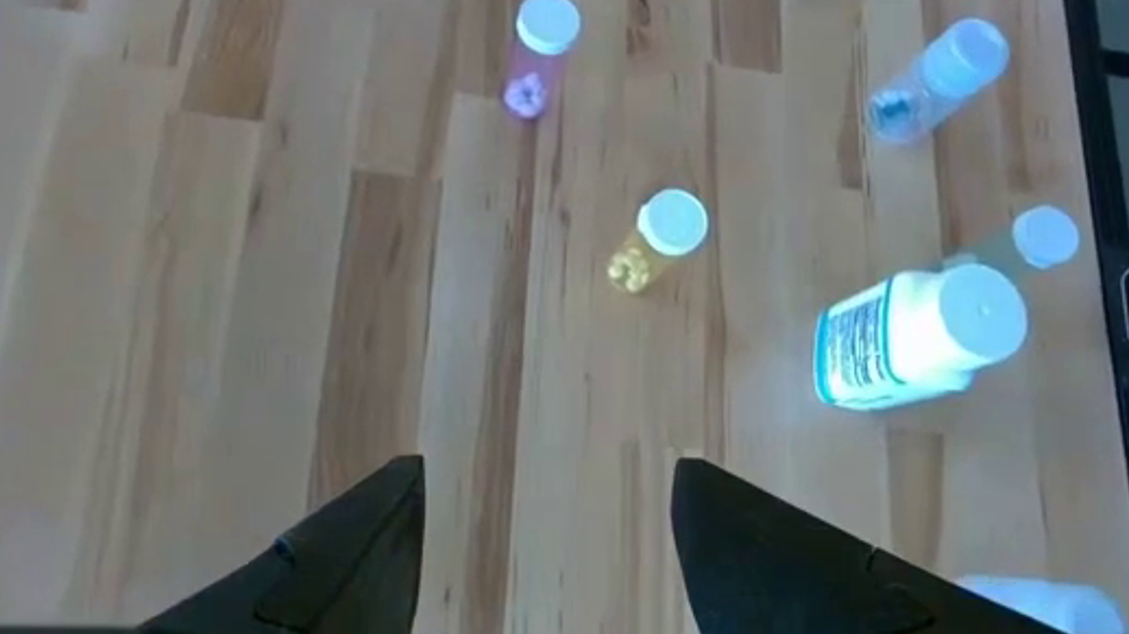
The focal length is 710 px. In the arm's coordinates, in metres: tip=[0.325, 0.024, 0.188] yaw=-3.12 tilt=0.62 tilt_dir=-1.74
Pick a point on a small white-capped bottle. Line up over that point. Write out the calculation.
Small white-capped bottle: at (960, 66)
Where the gripper would land: (462, 534)
Error right in the image ≈ 0.224 m
Error up in the image ≈ 0.206 m
Image right, in the arm's axes = (cos(yaw), sin(yaw)) = (cos(-3.12), sin(-3.12)) = (-1.000, -0.022)
Image up, in the arm's axes = (-sin(yaw), cos(yaw)) = (0.022, -1.000)
Move = error right * image right + error up * image up = 0.224 * (-1.000, -0.022) + 0.206 * (0.022, -1.000) = (-0.219, -0.211) m
Target = tip + move = (0.325, 0.024) + (-0.219, -0.211) = (0.106, -0.187) m
Distance to move = sqrt((-0.219)^2 + (-0.211)^2) = 0.304 m
Already lined up (within 0.02 m)? 0.304 >= 0.02, so no
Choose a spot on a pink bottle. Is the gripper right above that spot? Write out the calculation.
Pink bottle: at (548, 16)
Where the gripper would land: (462, 534)
Error right in the image ≈ 0.031 m
Error up in the image ≈ 0.211 m
Image right, in the arm's axes = (cos(yaw), sin(yaw)) = (cos(-3.12), sin(-3.12)) = (-1.000, -0.022)
Image up, in the arm's axes = (-sin(yaw), cos(yaw)) = (0.022, -1.000)
Move = error right * image right + error up * image up = 0.031 * (-1.000, -0.022) + 0.211 * (0.022, -1.000) = (-0.026, -0.212) m
Target = tip + move = (0.325, 0.024) + (-0.026, -0.212) = (0.299, -0.188) m
Distance to move = sqrt((-0.026)^2 + (-0.212)^2) = 0.214 m
Lined up (within 0.02 m)? 0.214 >= 0.02, so no
